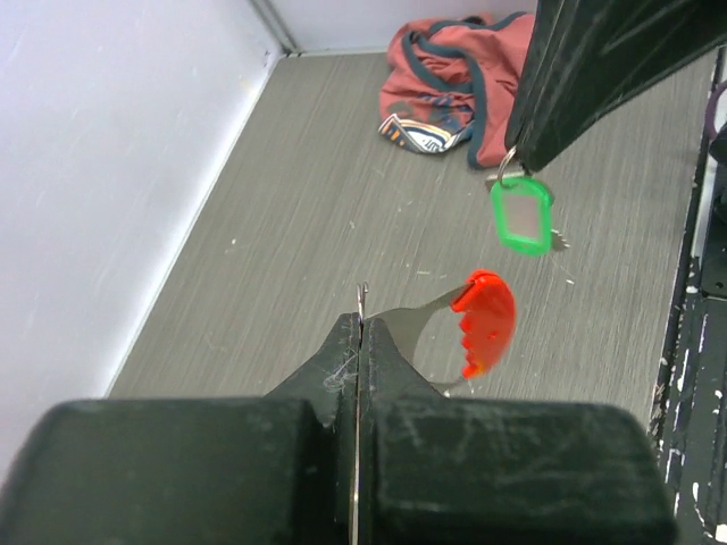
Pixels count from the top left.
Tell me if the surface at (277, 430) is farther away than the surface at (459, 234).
no
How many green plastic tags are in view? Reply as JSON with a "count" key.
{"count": 1}
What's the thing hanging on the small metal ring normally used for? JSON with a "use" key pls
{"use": "opening a lock"}
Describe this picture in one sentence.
A wrist or gripper camera looks past dark gripper parts at a grey surface with a crumpled red cloth, an orange-tipped piece and a green-tagged key hanging from a ring by a dark gripper finger.
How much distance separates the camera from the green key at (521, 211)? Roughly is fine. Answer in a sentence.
The green key at (521, 211) sits about 0.16 metres away.
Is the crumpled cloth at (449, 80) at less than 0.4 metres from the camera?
no
